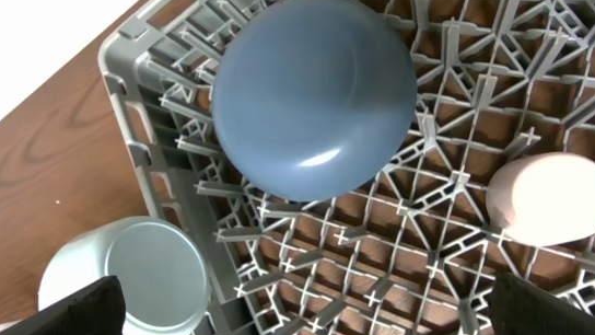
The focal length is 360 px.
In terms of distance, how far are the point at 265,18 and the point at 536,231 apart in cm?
27.7

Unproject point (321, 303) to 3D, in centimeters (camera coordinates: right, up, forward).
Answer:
(2.6, -14.6, 37.6)

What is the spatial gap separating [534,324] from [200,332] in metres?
0.31

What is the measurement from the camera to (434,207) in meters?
0.34

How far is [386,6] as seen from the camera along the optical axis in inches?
15.08

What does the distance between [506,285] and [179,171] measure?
38.7cm

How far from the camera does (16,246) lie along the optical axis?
0.59 meters

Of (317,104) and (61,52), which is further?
(61,52)

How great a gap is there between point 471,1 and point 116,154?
49.4 centimetres

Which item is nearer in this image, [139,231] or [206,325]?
[139,231]

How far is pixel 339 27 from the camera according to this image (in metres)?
0.29

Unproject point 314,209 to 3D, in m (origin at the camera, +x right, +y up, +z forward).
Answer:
(0.019, -0.046, 0.389)

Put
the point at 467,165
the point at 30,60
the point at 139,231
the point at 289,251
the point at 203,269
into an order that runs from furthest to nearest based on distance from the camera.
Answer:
the point at 30,60, the point at 289,251, the point at 467,165, the point at 203,269, the point at 139,231

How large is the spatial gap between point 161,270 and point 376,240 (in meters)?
0.20

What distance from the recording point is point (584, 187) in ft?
0.70

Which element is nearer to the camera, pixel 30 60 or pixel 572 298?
pixel 572 298

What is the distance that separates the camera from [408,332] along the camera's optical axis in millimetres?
332

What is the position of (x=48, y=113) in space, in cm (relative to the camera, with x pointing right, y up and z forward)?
(-41.0, 8.9, 59.7)

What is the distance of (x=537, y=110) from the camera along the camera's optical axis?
31.7 centimetres

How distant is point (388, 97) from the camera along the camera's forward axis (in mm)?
283

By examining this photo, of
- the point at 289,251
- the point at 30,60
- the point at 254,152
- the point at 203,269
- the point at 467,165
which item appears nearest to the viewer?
the point at 203,269

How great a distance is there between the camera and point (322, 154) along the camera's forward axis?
288mm

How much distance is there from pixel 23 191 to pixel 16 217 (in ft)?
0.14
